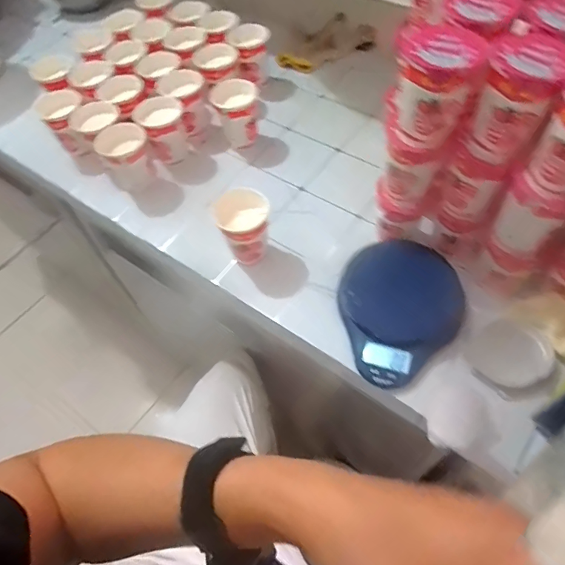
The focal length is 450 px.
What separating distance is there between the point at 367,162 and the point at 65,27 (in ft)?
2.58

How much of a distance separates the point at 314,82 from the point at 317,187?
0.26 meters

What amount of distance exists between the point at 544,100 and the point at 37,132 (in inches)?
33.84

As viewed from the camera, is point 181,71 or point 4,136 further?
point 4,136

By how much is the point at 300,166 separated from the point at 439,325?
0.32m

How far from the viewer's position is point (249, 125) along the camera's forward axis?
0.69 m

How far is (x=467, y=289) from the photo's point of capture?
1.744ft

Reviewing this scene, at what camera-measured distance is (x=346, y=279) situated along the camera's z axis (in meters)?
0.53

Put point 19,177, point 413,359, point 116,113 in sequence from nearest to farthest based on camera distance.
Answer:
point 413,359 < point 116,113 < point 19,177

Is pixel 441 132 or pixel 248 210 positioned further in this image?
pixel 248 210

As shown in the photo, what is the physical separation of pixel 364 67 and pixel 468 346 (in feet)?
1.97

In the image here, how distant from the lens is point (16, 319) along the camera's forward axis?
1.59 metres

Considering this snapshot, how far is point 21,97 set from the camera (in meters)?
0.95

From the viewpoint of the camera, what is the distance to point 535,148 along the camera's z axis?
398mm

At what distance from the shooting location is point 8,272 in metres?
1.64

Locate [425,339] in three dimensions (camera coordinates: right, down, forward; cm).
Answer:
(16.3, 6.4, 50.5)

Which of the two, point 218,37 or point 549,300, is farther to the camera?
point 218,37

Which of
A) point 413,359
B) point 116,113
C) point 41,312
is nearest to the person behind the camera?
point 413,359

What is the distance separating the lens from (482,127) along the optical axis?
0.42 m

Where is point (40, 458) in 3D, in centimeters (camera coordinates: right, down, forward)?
(-17.2, 12.5, 31.6)

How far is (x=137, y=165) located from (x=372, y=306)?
0.41 metres

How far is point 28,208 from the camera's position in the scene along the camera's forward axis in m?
1.54

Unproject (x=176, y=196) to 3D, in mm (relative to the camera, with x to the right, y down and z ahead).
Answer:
(-166, -135, 698)
